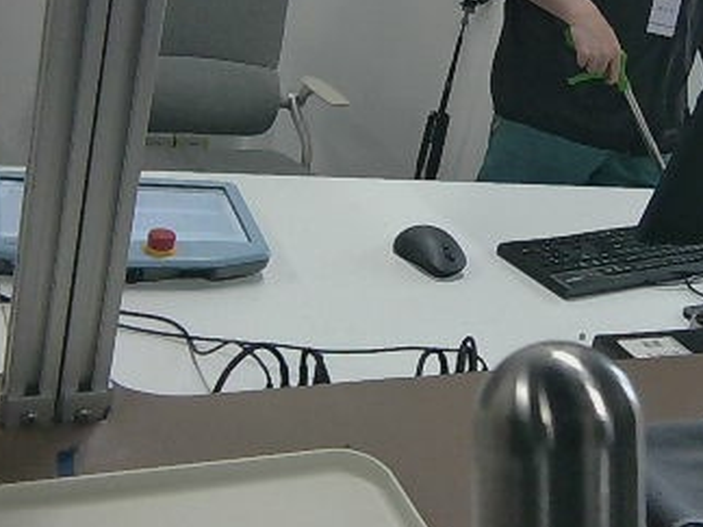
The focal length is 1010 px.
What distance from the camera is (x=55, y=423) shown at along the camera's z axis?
69.6 cm

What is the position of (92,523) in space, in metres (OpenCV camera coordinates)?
(-0.147, 0.148, 0.622)

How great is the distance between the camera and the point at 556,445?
134 millimetres

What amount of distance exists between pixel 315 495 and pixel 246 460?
1.98 inches

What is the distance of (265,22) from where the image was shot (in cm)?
254.4

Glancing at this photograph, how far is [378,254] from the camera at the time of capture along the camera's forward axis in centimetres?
130.7

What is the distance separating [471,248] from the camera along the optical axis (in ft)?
4.521

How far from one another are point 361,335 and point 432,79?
6.196 ft

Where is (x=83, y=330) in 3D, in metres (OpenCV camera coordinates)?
(-0.168, 0.041, 0.676)

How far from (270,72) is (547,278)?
1.452m

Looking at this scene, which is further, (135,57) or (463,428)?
(463,428)

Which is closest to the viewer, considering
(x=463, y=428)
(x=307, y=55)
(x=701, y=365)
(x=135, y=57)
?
(x=135, y=57)

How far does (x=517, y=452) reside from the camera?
0.447 feet

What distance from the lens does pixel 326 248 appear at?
1.299m

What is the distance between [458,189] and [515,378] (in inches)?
57.87

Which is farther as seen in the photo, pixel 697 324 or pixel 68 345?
pixel 697 324

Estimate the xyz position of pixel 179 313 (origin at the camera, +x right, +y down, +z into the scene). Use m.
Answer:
(-0.173, 0.049, 1.071)

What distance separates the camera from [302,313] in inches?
44.12

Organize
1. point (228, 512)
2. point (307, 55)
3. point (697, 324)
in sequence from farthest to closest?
1. point (307, 55)
2. point (697, 324)
3. point (228, 512)

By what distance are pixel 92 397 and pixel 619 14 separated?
1.337m

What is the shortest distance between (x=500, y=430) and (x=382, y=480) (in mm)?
567

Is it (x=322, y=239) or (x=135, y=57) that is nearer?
(x=135, y=57)

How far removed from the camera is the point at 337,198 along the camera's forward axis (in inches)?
57.76
